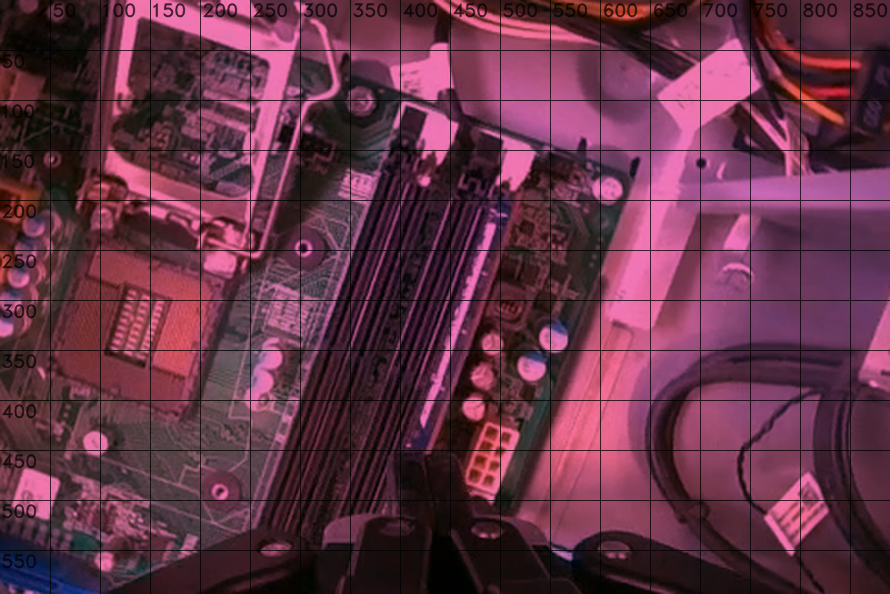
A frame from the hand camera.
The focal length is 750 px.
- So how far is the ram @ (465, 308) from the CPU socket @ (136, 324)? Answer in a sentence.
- It's about 93 mm.
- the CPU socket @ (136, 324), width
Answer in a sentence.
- I'd estimate 42 mm.
